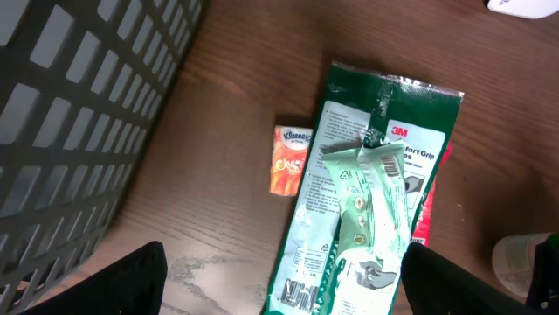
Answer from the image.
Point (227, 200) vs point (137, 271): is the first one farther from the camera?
Yes.
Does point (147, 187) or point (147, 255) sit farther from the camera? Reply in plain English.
point (147, 187)
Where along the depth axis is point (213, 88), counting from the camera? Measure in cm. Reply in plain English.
It's 33.4 centimetres away.
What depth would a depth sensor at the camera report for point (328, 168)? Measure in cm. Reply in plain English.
Somewhere near 29.1 centimetres.
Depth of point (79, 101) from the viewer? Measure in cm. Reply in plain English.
About 15.2 centimetres from the camera.
